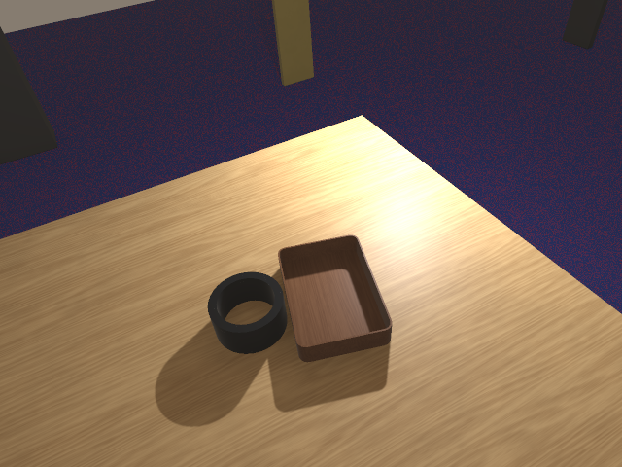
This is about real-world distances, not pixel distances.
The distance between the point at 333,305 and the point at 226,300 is 147 millimetres.
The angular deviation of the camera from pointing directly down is 47 deg.
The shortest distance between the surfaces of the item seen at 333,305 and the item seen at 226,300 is 4 millimetres.
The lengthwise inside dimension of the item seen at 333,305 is 172 millimetres.
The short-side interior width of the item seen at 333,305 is 118 millimetres.
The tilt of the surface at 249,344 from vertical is 0 deg.
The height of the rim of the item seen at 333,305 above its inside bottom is 31 millimetres.
